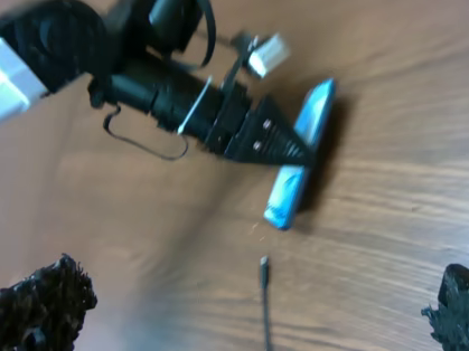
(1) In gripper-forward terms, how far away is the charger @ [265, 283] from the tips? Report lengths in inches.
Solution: 9.0 in.
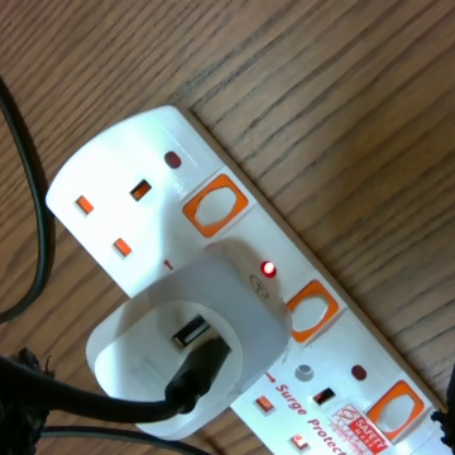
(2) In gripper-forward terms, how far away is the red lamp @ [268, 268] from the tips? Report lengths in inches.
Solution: 2.6 in.
